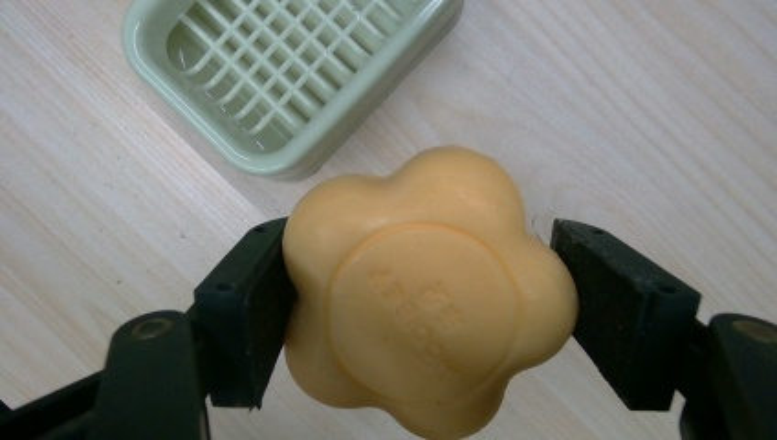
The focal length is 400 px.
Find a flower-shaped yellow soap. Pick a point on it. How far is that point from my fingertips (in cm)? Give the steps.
Where the fingertips would meet: pixel (419, 242), depth ≈ 11.2 cm
Flower-shaped yellow soap: pixel (435, 308), depth ≈ 7.2 cm
Forward = object depth − fingertip depth = 7.2 − 11.2 = -4.0 cm
Right of the fingertips ≈ 0.0 cm
Down from the fingertips ≈ 1.0 cm
Total distance = √(forward² + right² + down²) = √((-4.0)² + 0.0² + 1.0²) = 4.1 cm
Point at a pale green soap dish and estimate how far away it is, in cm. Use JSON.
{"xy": [273, 70], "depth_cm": 16.1}
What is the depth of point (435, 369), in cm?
7.4
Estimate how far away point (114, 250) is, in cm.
18.6
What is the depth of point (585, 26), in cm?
17.3
